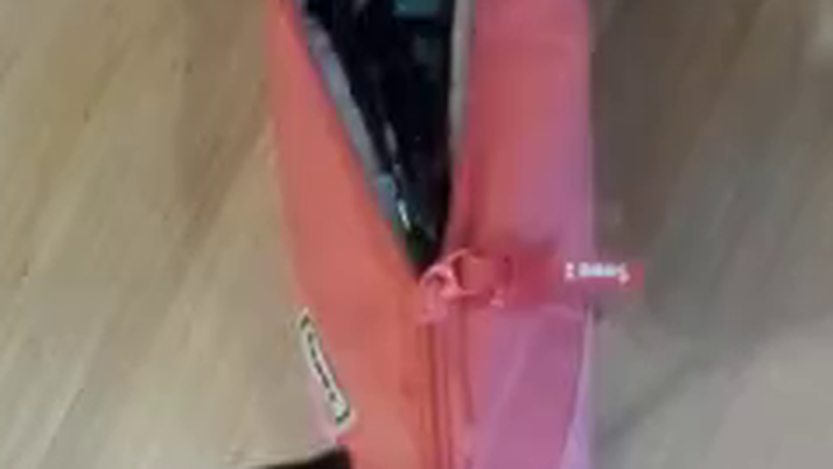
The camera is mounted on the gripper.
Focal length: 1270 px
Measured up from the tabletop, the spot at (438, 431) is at 3.4in.
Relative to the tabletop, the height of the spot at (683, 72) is 0.0in.
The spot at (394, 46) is 1.3in above the tabletop.
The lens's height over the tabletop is 16.3in.
